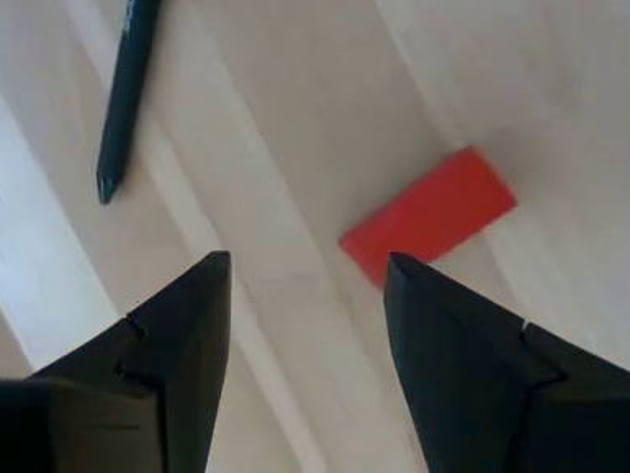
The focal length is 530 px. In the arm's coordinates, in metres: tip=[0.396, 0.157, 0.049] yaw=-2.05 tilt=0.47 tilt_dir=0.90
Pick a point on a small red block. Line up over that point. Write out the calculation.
Small red block: at (459, 197)
Where the gripper would land: (375, 209)
Gap right in the picture ≈ 0.023 m
Gap up in the picture ≈ 0.008 m
Picture right, in the arm's axes = (cos(yaw), sin(yaw)) = (cos(-2.05), sin(-2.05)) = (-0.461, -0.887)
Picture up, in the arm's axes = (-sin(yaw), cos(yaw)) = (0.887, -0.461)
Move = gap right × picture right + gap up × picture up = 0.023 × (-0.461, -0.887) + 0.008 × (0.887, -0.461) = (-0.004, -0.024) m
Target = tip + move = (0.396, 0.157) + (-0.004, -0.024) = (0.392, 0.133) m
Length of the move = √((-0.004)² + (-0.024)²) = 0.024 m
Lined up already (within 0.02 m)? 0.024 ≥ 0.02, so no
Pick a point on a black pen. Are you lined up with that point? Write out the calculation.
Black pen: at (138, 36)
Where the gripper would land: (375, 209)
Gap right in the picture ≈ -0.077 m
Gap up in the picture ≈ 0.049 m
Picture right, in the arm's axes = (cos(yaw), sin(yaw)) = (cos(-2.05), sin(-2.05)) = (-0.461, -0.887)
Picture up, in the arm's axes = (-sin(yaw), cos(yaw)) = (0.887, -0.461)
Move = gap right × picture right + gap up × picture up = -0.077 × (-0.461, -0.887) + 0.049 × (0.887, -0.461) = (0.079, 0.046) m
Target = tip + move = (0.396, 0.157) + (0.079, 0.046) = (0.475, 0.203) m
Length of the move = √(0.079² + 0.046²) = 0.091 m
Lined up (within 0.02 m)? 0.091 ≥ 0.02, so no
